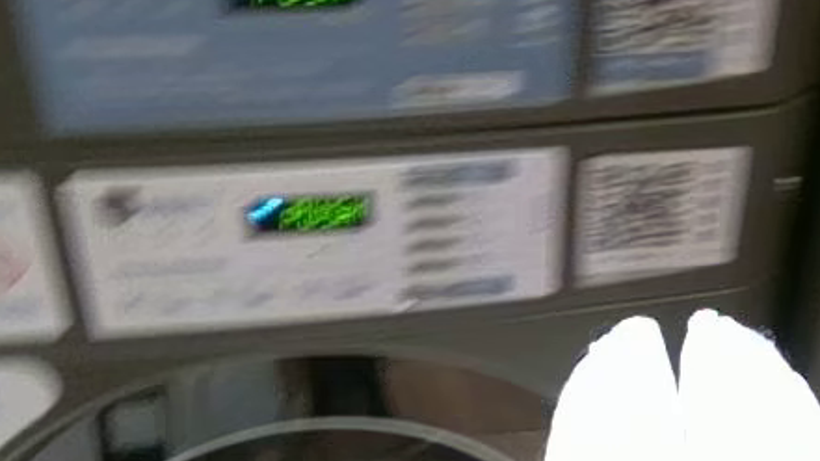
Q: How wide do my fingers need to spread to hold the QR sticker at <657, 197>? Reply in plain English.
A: Roughly 11.2 cm.
